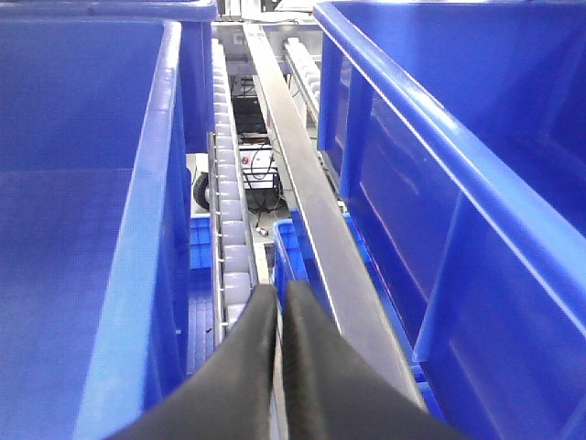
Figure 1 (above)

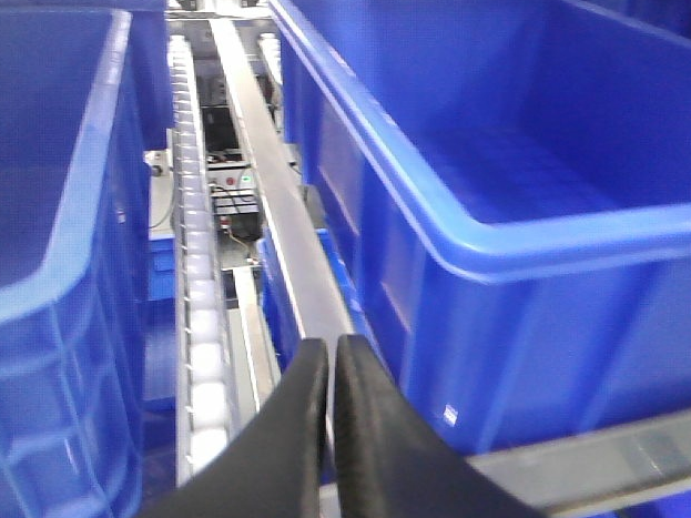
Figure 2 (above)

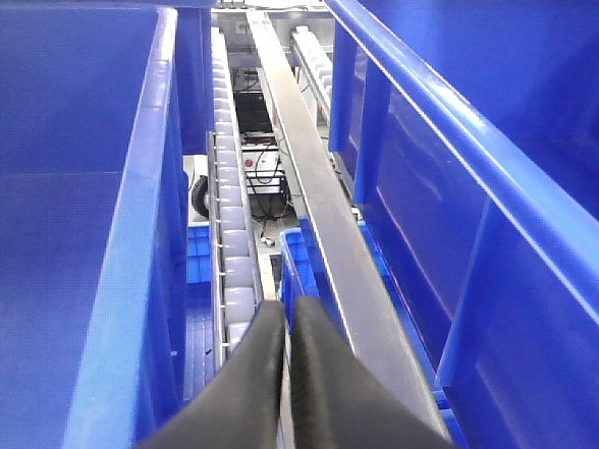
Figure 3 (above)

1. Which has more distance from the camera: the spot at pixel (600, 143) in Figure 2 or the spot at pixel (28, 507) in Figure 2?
spot at pixel (600, 143) in Figure 2
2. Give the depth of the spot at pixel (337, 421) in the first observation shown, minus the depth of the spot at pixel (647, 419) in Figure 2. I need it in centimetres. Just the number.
-29.8
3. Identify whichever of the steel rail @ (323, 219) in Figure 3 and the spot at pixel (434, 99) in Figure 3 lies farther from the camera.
steel rail @ (323, 219) in Figure 3
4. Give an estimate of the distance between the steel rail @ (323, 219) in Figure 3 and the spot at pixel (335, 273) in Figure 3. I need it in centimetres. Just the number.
5.8
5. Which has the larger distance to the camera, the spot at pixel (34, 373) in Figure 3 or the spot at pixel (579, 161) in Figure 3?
spot at pixel (579, 161) in Figure 3
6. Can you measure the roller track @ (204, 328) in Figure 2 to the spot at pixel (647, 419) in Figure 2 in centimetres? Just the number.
30.9
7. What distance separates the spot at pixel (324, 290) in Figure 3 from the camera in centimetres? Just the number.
33.5
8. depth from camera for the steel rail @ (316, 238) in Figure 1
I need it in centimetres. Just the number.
33.8
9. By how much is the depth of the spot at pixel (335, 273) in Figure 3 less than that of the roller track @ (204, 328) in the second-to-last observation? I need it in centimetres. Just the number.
9.9
